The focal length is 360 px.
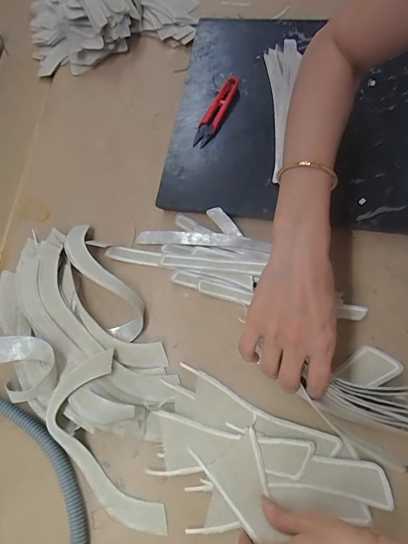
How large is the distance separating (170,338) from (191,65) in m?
0.372

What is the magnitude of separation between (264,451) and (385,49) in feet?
1.295

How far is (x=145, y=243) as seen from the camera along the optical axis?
0.458 m

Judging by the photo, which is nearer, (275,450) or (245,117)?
(275,450)

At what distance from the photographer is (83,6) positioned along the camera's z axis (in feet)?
1.649

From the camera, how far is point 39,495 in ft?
1.347

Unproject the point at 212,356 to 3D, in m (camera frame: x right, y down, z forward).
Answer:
(0.010, 0.097, 0.417)

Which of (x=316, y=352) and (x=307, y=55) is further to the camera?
(x=307, y=55)

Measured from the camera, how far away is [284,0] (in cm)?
54.2

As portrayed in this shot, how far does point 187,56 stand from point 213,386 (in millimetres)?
463

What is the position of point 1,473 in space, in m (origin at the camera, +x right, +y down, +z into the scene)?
(-0.230, 0.230, 0.411)

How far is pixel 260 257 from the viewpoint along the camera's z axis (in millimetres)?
416

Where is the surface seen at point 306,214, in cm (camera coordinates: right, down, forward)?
(8.7, -4.9, 30.9)

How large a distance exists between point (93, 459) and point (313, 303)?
294mm

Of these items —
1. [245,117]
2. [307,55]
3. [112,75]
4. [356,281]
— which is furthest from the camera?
[112,75]

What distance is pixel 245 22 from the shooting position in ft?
1.703

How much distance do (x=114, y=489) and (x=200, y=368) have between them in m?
0.156

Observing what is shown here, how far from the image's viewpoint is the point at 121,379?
400 millimetres

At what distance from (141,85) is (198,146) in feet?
0.529

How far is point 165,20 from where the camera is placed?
53.4 centimetres

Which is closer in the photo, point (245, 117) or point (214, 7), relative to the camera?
point (245, 117)

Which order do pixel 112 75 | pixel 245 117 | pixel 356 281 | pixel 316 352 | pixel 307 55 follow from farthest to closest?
pixel 112 75 → pixel 245 117 → pixel 356 281 → pixel 307 55 → pixel 316 352

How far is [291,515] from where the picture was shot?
33.2 cm
